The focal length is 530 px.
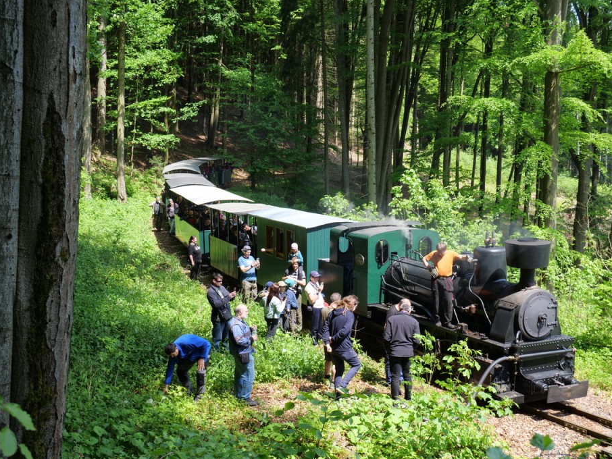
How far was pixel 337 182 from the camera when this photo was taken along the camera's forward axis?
3645 cm

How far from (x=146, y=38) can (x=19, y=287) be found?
23.8 m

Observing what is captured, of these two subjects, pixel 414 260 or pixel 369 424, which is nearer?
pixel 369 424

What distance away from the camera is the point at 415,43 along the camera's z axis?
25.3 metres

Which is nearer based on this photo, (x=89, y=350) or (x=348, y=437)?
(x=348, y=437)

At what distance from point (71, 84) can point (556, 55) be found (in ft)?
39.6

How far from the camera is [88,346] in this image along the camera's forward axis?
8256mm

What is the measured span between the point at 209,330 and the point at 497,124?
9.89 meters

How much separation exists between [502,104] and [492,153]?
44955 millimetres

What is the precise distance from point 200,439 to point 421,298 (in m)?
5.79

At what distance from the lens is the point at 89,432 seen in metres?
5.66

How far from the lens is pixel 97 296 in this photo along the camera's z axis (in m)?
10.9

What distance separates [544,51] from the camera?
12.0 metres

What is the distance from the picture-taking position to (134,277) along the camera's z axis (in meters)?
13.8

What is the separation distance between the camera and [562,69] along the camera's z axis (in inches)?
499

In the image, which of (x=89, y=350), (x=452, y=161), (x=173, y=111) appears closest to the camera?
(x=89, y=350)

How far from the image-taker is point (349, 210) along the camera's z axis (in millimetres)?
19766

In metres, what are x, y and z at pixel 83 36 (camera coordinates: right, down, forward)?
(-1.14, -0.99, 2.73)

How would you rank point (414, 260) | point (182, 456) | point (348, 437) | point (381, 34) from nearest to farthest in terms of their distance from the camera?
1. point (182, 456)
2. point (348, 437)
3. point (414, 260)
4. point (381, 34)

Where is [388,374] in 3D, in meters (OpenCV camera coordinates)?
(1.20, 2.12, 7.70)

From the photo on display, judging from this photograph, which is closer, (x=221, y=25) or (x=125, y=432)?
(x=125, y=432)

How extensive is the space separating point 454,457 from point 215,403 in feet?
10.8

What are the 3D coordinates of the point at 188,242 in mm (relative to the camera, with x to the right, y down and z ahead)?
(-4438, 494, 20089)
